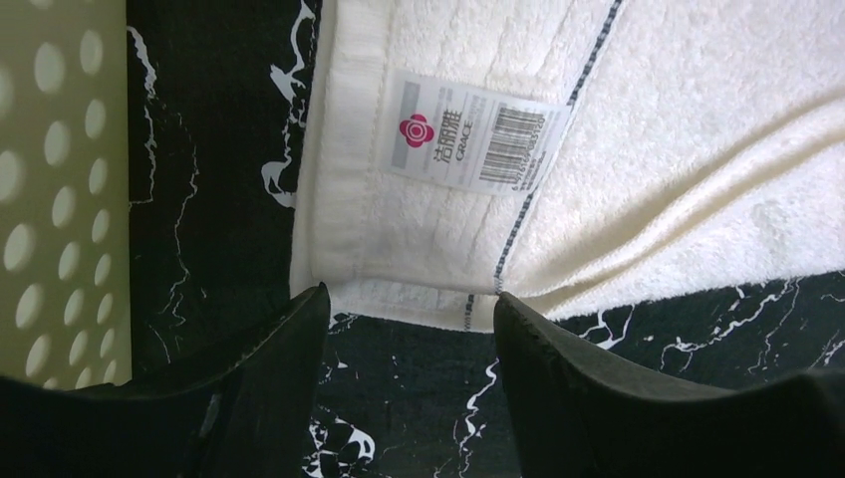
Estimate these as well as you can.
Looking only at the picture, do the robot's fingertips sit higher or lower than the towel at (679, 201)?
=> Lower
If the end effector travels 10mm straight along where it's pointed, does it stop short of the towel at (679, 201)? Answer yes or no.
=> Yes
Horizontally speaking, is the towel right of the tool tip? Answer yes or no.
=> Yes
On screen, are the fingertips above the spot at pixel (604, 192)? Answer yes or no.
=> No
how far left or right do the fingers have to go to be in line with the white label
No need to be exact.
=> Right: 18mm
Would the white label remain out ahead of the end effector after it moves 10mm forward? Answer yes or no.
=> Yes
